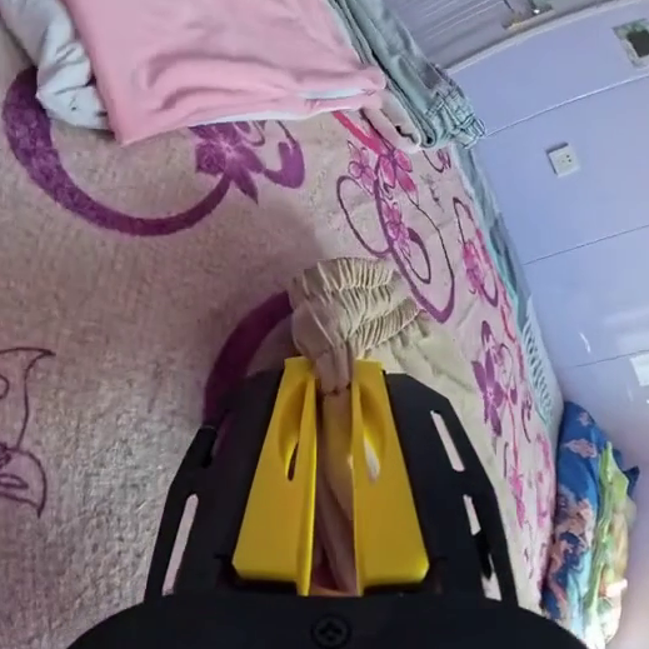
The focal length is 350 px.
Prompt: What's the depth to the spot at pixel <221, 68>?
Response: It's 175 millimetres away.

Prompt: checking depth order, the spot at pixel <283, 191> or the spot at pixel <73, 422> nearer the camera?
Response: Should be the spot at pixel <73, 422>.

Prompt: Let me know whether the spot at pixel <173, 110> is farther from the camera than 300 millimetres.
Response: nope

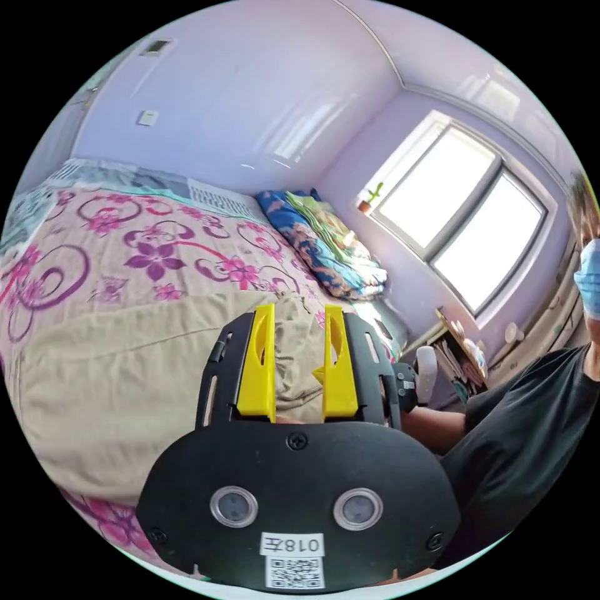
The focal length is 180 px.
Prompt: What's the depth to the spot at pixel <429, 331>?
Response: It's 977 millimetres away.

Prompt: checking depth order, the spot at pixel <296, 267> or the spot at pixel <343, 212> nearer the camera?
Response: Should be the spot at pixel <296, 267>.

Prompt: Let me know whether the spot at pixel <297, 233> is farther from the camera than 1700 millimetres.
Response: nope

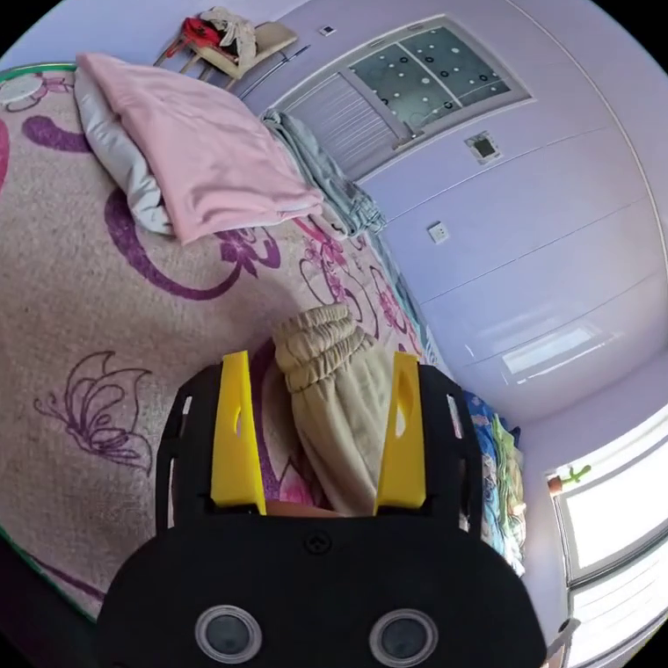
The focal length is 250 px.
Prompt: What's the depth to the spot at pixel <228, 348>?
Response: It's 180 millimetres away.

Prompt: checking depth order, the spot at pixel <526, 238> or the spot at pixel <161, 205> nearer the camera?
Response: Should be the spot at pixel <161, 205>.

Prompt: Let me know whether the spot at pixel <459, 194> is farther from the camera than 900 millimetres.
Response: yep

